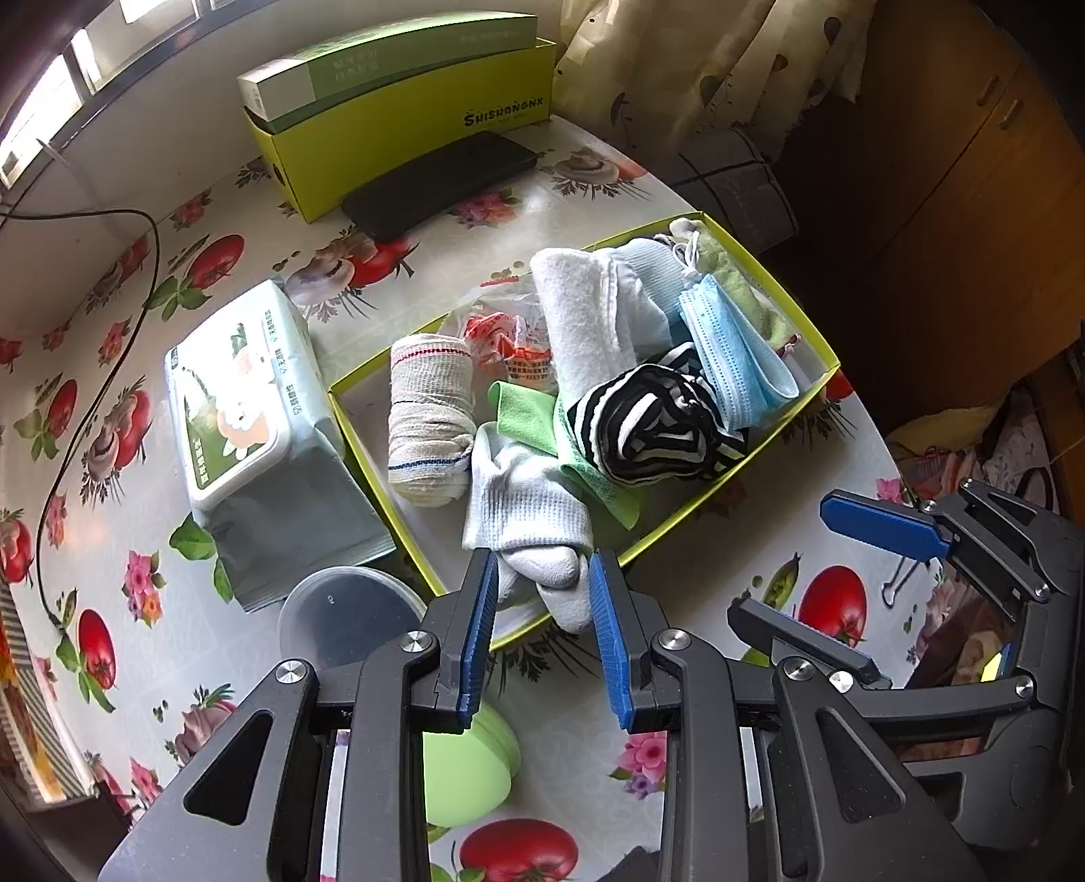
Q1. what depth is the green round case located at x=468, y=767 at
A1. about 0.13 metres

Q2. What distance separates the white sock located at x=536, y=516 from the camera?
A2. about 0.17 metres

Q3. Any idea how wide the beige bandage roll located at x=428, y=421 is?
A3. about 0.04 metres

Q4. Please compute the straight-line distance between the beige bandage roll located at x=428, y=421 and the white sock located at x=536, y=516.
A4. about 0.06 metres

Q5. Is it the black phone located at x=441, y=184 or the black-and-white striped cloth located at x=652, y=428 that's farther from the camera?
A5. the black phone

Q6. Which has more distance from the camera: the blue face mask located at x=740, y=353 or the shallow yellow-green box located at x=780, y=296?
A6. the shallow yellow-green box

